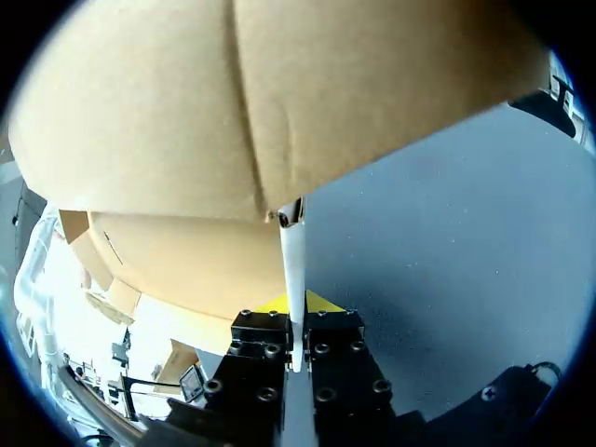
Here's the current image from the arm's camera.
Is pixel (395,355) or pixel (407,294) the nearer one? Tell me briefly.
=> Going with pixel (395,355).
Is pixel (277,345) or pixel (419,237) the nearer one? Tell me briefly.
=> Going with pixel (277,345).
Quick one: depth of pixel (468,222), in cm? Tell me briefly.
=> The depth is 15.1 cm.
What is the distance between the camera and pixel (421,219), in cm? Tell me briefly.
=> It's 18.8 cm away.
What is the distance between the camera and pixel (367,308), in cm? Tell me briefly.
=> It's 17.5 cm away.
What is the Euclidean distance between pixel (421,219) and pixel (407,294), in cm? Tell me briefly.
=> Looks like 8.4 cm.
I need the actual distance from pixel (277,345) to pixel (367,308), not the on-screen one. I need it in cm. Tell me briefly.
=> Around 14.0 cm, point to point.
